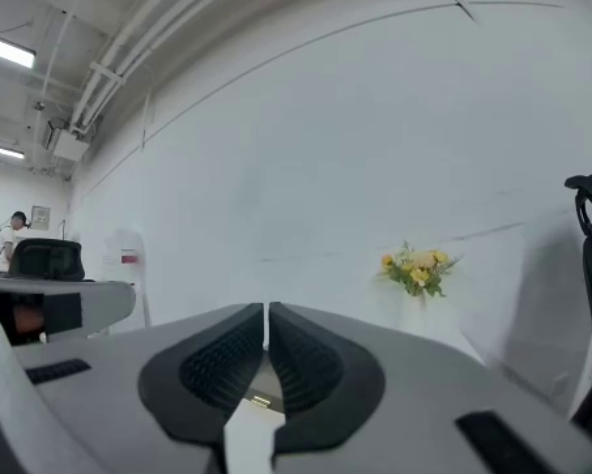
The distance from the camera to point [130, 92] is 1551 mm.
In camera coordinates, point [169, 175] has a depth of 1090 mm.
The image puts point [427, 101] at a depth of 575 mm.
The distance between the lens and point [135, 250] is 1175 mm.
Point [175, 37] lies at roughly 1217 mm from the camera.
